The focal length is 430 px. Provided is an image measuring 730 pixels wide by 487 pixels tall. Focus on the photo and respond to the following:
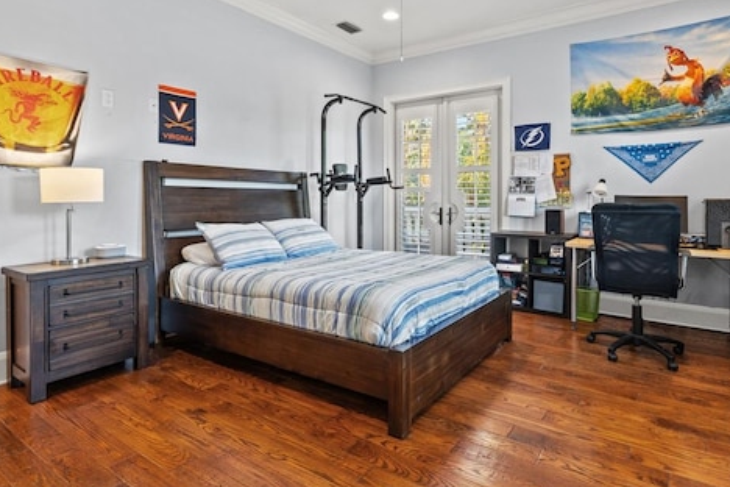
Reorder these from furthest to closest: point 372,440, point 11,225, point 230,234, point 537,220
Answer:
1. point 537,220
2. point 230,234
3. point 11,225
4. point 372,440

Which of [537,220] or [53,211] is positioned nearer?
[53,211]

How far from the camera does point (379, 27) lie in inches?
185

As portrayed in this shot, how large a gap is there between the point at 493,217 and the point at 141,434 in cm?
387

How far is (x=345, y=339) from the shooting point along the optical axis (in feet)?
7.79

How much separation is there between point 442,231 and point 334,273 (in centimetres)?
274

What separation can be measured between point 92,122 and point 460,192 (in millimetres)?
3666

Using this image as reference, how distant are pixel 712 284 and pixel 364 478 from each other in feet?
11.8

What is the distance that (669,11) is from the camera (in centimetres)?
362

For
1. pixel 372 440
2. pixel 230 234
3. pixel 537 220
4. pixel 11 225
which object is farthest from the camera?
pixel 537 220

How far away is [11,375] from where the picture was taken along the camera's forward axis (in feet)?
9.20

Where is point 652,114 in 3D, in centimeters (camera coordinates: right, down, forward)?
(266, -119, 376)

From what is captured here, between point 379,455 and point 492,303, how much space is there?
149 cm

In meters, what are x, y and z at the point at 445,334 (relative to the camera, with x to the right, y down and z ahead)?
(0.47, 0.51, 2.49)

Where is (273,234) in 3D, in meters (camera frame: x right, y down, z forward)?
(-0.78, -0.09, 3.83)

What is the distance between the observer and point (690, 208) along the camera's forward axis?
3.66 metres

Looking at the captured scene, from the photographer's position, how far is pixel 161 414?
2.42 metres

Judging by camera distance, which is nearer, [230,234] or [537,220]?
[230,234]

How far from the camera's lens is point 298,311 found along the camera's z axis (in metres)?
2.60

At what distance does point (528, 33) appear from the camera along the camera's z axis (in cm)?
439

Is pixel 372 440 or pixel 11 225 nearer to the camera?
pixel 372 440

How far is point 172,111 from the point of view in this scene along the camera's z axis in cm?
360

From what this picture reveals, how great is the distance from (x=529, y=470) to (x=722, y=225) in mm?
2872
